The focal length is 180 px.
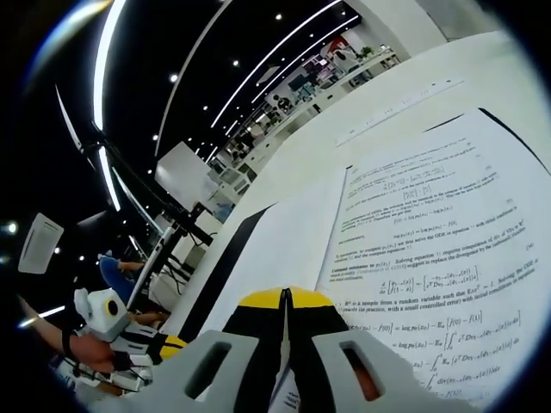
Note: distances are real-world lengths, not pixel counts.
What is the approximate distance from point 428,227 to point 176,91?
370.7cm

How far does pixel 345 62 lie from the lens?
9.534 ft

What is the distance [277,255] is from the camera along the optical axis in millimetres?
205

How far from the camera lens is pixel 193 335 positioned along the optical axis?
217 mm

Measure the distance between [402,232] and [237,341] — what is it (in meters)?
0.111

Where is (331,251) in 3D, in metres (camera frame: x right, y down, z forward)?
(0.040, 0.034, 0.143)

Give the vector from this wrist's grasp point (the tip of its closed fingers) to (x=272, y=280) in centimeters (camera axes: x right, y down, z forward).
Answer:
(-1.4, 1.0, 5.3)

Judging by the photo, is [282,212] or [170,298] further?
[170,298]

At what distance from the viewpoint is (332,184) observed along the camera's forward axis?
0.727 ft

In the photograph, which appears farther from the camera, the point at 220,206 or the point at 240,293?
the point at 220,206

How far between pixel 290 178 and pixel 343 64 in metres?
4.354

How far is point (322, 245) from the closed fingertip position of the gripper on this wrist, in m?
0.054

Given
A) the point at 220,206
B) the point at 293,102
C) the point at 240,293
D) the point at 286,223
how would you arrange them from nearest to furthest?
the point at 240,293, the point at 286,223, the point at 220,206, the point at 293,102

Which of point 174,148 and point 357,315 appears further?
point 174,148

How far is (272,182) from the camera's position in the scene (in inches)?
19.58

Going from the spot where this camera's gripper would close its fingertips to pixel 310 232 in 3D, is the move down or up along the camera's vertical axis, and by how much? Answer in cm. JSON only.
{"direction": "up", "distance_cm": 3.9}

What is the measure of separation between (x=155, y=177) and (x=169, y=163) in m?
0.807

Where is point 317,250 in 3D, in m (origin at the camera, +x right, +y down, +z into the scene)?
(0.032, 0.036, 0.158)

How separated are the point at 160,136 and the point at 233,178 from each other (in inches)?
82.39

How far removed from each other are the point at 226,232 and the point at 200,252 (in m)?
1.458

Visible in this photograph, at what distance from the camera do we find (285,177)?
43.6 centimetres

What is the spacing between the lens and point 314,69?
3.698 m

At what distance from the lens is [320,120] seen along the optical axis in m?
0.665

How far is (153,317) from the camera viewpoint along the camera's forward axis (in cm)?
99.6

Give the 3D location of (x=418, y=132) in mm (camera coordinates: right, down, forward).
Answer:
(165, -93, 158)

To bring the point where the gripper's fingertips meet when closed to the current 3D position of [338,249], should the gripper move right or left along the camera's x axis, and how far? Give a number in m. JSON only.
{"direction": "right", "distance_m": 0.041}

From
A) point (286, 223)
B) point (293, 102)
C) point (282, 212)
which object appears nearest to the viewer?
point (286, 223)
